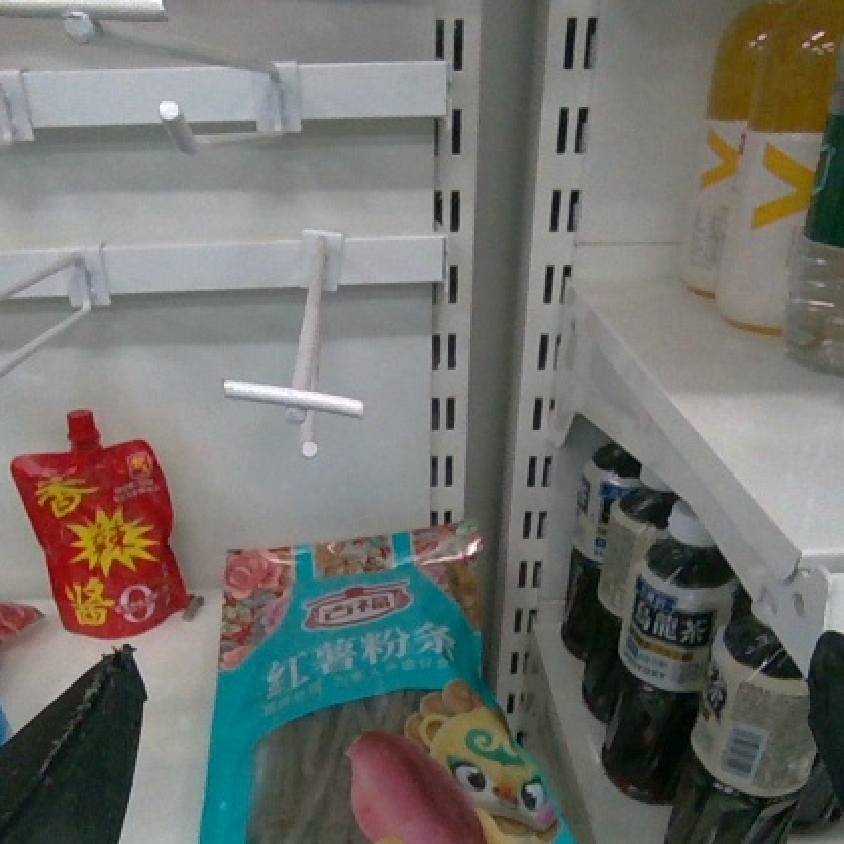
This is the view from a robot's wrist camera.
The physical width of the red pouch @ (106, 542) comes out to 94 mm.
